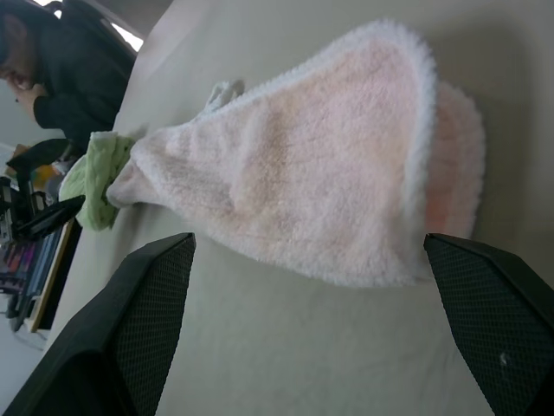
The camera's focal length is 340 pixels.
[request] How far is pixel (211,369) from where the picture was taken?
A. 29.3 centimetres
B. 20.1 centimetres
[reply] B
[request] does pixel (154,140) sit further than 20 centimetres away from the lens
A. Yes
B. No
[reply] A
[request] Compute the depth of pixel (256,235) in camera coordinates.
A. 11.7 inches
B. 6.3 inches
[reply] B
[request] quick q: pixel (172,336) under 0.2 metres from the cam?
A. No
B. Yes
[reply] B
